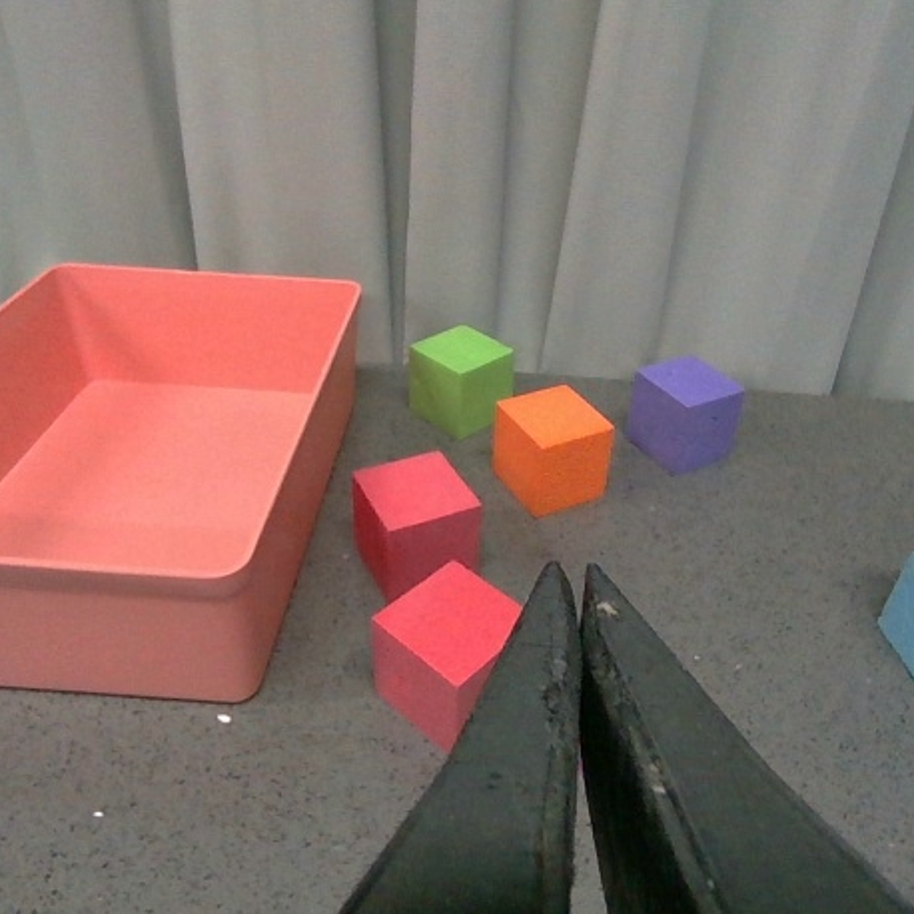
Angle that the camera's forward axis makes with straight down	56 deg
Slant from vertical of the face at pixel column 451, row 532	2 deg
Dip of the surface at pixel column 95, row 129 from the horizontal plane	87 deg
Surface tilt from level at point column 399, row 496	1 deg
